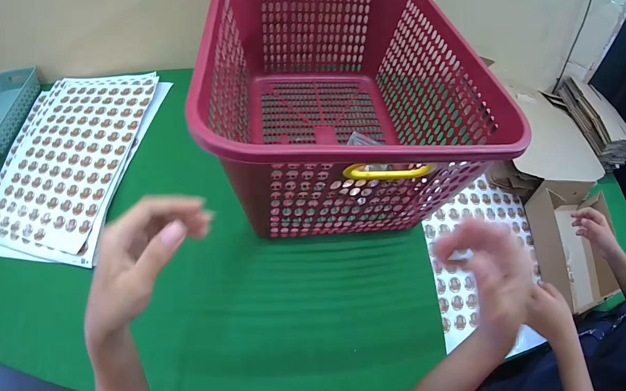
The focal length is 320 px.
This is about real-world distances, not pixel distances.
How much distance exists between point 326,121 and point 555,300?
60.4 cm

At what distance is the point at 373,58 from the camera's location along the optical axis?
0.764 m

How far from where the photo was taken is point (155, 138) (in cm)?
64.3

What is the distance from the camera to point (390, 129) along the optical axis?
0.725m

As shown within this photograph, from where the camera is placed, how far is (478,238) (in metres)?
0.210

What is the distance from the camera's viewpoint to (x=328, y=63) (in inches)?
31.13

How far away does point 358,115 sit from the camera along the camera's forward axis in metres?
0.749

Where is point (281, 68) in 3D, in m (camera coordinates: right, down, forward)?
(-0.076, -0.326, 0.782)

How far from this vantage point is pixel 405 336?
0.524m

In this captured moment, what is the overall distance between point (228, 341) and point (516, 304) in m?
0.421

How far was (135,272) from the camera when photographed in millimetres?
178

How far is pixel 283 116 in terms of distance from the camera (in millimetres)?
719

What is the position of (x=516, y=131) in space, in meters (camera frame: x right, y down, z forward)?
(0.275, -0.079, 0.360)

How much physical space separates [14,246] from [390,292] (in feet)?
2.506

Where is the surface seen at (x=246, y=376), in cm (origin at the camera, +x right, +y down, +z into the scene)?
(-9.5, 28.9, 44.4)

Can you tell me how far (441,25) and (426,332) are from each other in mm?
568
